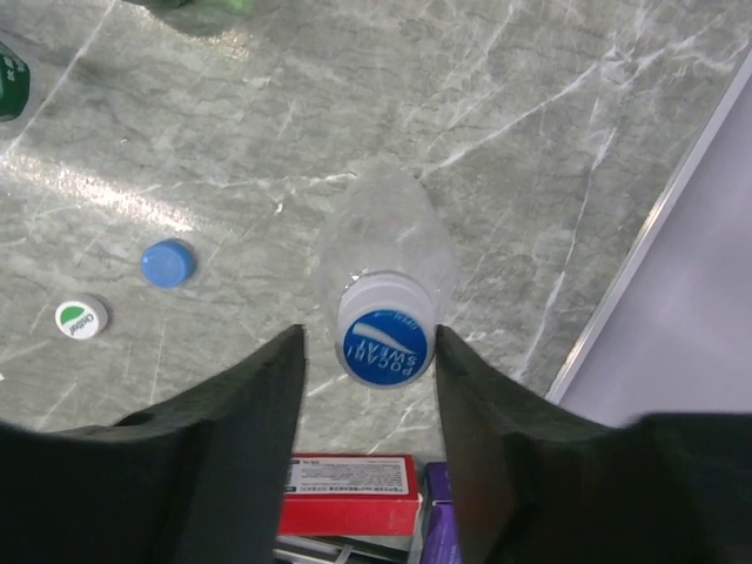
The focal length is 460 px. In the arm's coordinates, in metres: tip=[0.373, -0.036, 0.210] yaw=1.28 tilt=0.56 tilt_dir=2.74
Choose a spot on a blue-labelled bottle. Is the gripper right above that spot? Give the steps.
Blue-labelled bottle: at (384, 273)
Going straight down, the gripper lands at: (368, 336)
Gap right in the image: about 0.006 m
Gap up in the image: about 0.022 m
Image right, in the arm's axes = (cos(yaw), sin(yaw)) = (cos(1.28), sin(1.28)) = (0.287, 0.958)
Image up, in the arm's axes = (-sin(yaw), cos(yaw)) = (-0.958, 0.287)
Move = gap right * image right + gap up * image up = 0.006 * (0.287, 0.958) + 0.022 * (-0.958, 0.287) = (-0.019, 0.012) m
Target = tip + move = (0.373, -0.036) + (-0.019, 0.012) = (0.354, -0.024) m
Distance to move = sqrt((-0.019)^2 + 0.012^2) = 0.022 m
Lined up (within 0.02 m)? 0.022 >= 0.02, so no
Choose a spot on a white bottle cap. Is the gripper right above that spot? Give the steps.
White bottle cap: at (388, 316)
Going straight down, the gripper lands at: (368, 336)
Gap right in the image: about 0.006 m
Gap up in the image: about 0.015 m
Image right, in the arm's axes = (cos(yaw), sin(yaw)) = (cos(1.28), sin(1.28)) = (0.287, 0.958)
Image up, in the arm's axes = (-sin(yaw), cos(yaw)) = (-0.958, 0.287)
Move = gap right * image right + gap up * image up = 0.006 * (0.287, 0.958) + 0.015 * (-0.958, 0.287) = (-0.013, 0.010) m
Target = tip + move = (0.373, -0.036) + (-0.013, 0.010) = (0.360, -0.026) m
Distance to move = sqrt((-0.013)^2 + 0.010^2) = 0.016 m
Lined up (within 0.02 m)? 0.016 < 0.02, so yes
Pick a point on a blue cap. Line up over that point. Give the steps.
Blue cap: at (168, 263)
Going straight down, the gripper lands at: (368, 336)
Gap right in the image: about -0.137 m
Gap up in the image: about -0.026 m (measured in the arm's xy plane; from this camera angle, the point appears above the landing spot)
Image right, in the arm's axes = (cos(yaw), sin(yaw)) = (cos(1.28), sin(1.28)) = (0.287, 0.958)
Image up, in the arm's axes = (-sin(yaw), cos(yaw)) = (-0.958, 0.287)
Move = gap right * image right + gap up * image up = -0.137 * (0.287, 0.958) + (-0.026) * (-0.958, 0.287) = (-0.014, -0.139) m
Target = tip + move = (0.373, -0.036) + (-0.014, -0.139) = (0.359, -0.175) m
Distance to move = sqrt((-0.014)^2 + (-0.139)^2) = 0.140 m
Lined up to begin with (within 0.02 m)? 0.140 >= 0.02, so no
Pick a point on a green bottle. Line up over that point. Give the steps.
Green bottle: at (21, 88)
Going straight down, the gripper lands at: (368, 336)
Gap right in the image: about -0.192 m
Gap up in the image: about 0.087 m
Image right, in the arm's axes = (cos(yaw), sin(yaw)) = (cos(1.28), sin(1.28)) = (0.287, 0.958)
Image up, in the arm's axes = (-sin(yaw), cos(yaw)) = (-0.958, 0.287)
Move = gap right * image right + gap up * image up = -0.192 * (0.287, 0.958) + 0.087 * (-0.958, 0.287) = (-0.138, -0.159) m
Target = tip + move = (0.373, -0.036) + (-0.138, -0.159) = (0.235, -0.195) m
Distance to move = sqrt((-0.138)^2 + (-0.159)^2) = 0.211 m
Lined up to begin with (within 0.02 m)? 0.211 >= 0.02, so no
